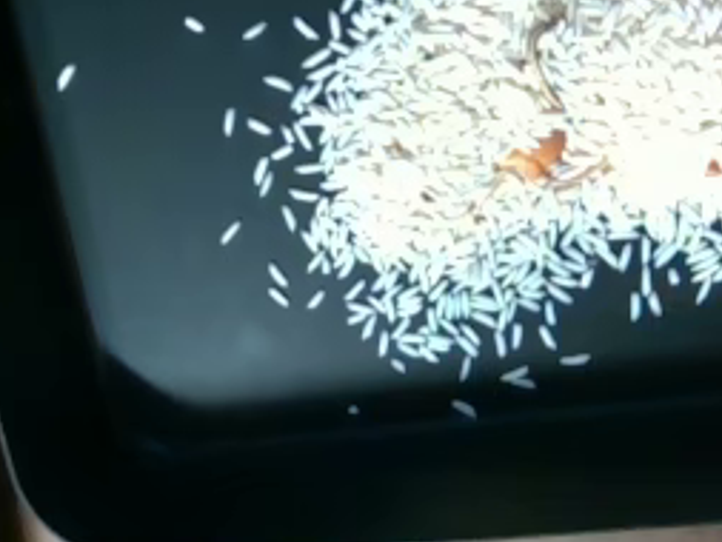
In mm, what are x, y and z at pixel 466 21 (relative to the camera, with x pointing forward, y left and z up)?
(206, -22, 54)

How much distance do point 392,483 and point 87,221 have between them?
0.325ft

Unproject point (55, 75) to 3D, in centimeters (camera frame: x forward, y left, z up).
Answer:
(21.8, 7.4, 4.7)

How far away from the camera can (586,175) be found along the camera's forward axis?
0.213 meters

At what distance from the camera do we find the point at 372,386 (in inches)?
9.22

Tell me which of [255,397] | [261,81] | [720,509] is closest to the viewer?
[720,509]

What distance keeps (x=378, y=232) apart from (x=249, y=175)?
0.033 m

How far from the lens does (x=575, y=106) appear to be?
0.208 metres

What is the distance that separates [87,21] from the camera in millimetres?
215

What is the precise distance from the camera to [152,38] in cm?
21.5

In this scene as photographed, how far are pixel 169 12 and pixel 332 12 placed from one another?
0.038 metres

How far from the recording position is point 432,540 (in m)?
0.199

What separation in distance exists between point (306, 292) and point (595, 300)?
68mm

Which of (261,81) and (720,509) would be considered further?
(261,81)

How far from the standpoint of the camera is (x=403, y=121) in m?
0.214

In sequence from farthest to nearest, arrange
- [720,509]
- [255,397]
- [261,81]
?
[255,397] > [261,81] > [720,509]

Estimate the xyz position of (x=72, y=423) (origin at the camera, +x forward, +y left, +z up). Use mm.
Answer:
(224, 72, -38)

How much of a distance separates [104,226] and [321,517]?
8.9cm

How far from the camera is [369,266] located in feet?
0.738

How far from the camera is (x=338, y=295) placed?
0.748ft

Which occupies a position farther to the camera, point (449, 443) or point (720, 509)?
point (449, 443)

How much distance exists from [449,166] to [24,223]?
101mm

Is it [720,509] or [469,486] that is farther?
[469,486]
